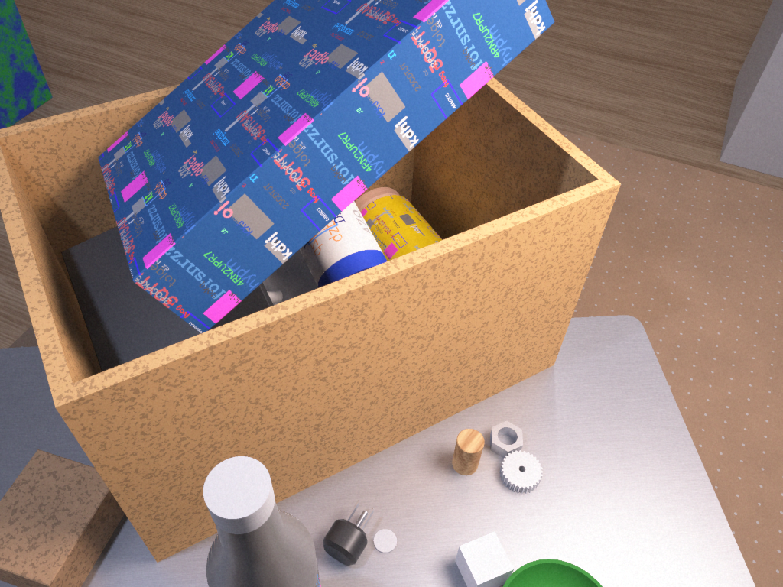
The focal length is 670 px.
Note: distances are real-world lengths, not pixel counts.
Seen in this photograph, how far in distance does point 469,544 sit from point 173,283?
11.29 inches

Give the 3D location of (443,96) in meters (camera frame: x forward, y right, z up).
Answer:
(0.382, 0.030, 0.112)

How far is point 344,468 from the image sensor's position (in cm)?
55.6

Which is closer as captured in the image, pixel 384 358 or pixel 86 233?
pixel 384 358

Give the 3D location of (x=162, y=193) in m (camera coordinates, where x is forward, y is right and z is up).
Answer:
(0.401, -0.137, 0.060)

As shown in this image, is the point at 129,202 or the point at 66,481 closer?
the point at 129,202

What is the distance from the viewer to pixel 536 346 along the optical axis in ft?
1.92

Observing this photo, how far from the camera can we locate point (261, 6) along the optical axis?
2537mm

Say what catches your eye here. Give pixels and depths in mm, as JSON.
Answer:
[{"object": "block", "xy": [484, 562], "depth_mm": 481}, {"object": "coin", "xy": [385, 541], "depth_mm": 516}]

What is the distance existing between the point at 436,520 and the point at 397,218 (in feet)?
0.93

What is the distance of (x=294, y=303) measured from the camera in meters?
0.39

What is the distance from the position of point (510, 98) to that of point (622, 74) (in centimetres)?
198.3

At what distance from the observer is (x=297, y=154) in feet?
1.18

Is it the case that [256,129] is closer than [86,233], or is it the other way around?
[256,129]

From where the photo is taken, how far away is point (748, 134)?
189.3cm

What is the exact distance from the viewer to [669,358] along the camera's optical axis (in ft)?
2.12

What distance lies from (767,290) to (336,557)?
0.53m

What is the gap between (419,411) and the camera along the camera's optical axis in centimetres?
55.4
